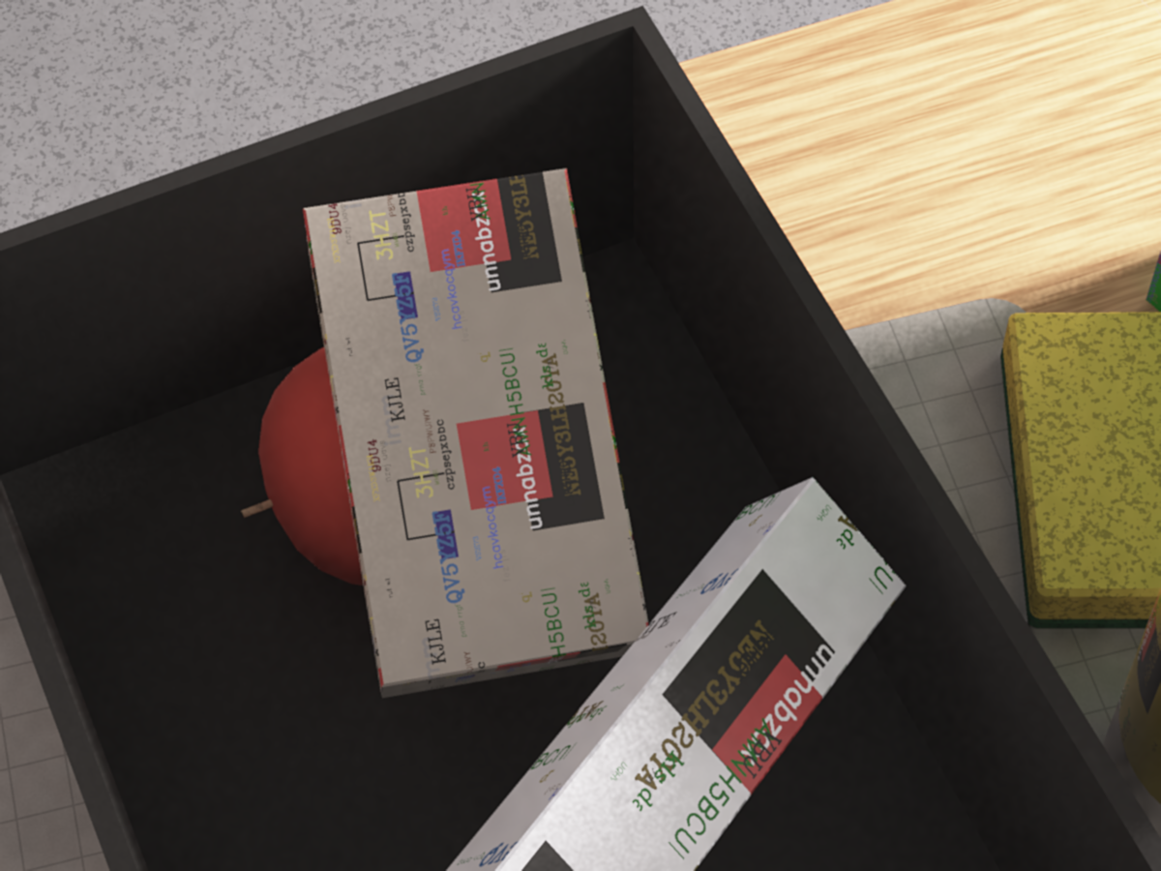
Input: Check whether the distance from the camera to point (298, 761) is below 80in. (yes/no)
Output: Yes
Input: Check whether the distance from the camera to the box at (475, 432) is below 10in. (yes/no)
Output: No
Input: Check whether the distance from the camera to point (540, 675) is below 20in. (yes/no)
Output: No
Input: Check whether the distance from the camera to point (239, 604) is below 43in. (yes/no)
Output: Yes
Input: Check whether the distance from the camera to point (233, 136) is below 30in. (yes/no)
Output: No
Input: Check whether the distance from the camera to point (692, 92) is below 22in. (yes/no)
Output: No
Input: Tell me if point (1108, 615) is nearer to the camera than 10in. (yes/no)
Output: No
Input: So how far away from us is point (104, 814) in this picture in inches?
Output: Seen from the camera, point (104, 814) lies at a depth of 26.1in.
